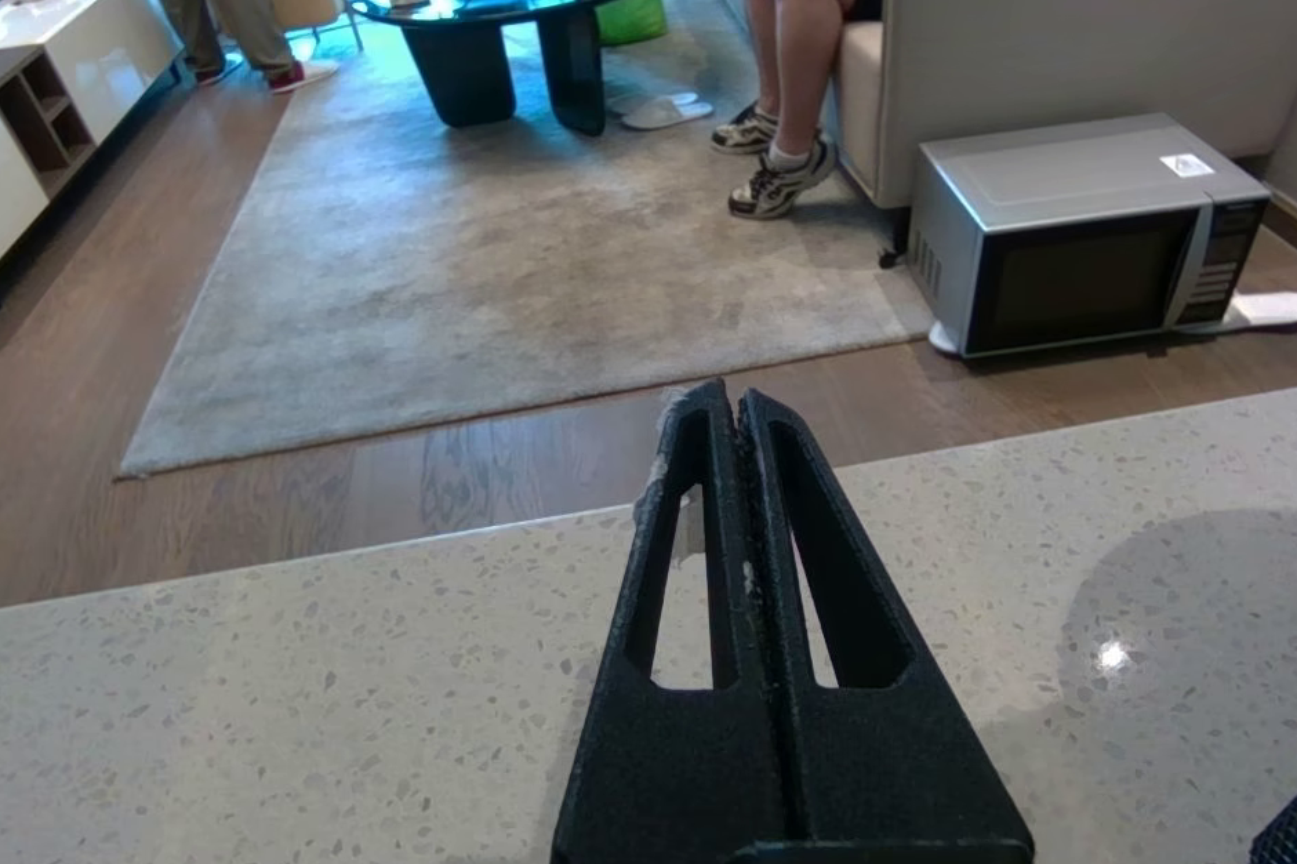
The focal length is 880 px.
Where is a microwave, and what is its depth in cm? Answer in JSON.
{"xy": [1087, 222], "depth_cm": 145.4}
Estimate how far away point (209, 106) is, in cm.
324.1
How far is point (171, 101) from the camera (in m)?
3.339
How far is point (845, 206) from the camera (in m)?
2.142
